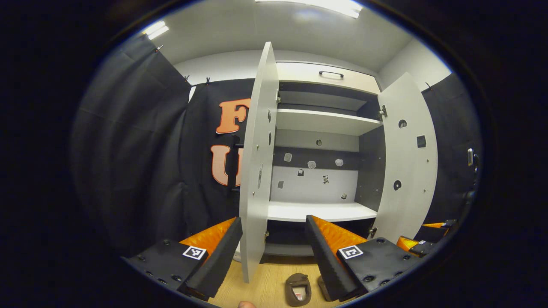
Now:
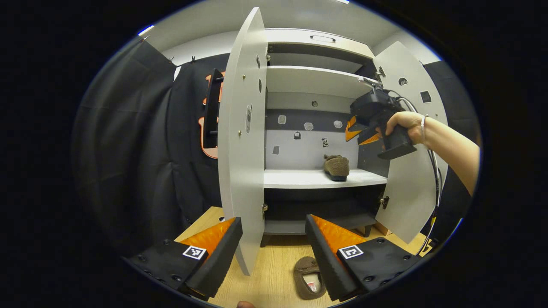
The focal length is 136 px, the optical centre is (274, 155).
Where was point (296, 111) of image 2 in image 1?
[302, 150]
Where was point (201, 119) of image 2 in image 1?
[213, 146]
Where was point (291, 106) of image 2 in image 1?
[297, 144]
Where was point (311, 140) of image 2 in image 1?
[313, 177]
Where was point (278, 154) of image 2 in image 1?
[283, 188]
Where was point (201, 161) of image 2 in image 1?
[210, 185]
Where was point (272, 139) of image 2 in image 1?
[278, 175]
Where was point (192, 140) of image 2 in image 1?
[203, 164]
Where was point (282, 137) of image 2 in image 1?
[287, 173]
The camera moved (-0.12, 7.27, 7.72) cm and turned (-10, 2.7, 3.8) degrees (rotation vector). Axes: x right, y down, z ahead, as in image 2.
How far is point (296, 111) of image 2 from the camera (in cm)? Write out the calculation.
In image 1: (302, 150)
Lens distortion: too large to triangulate
Estimated depth: about 64.3 cm
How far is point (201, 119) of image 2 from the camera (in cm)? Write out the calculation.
In image 1: (213, 146)
Lens distortion: too large to triangulate
Estimated depth: about 77.7 cm
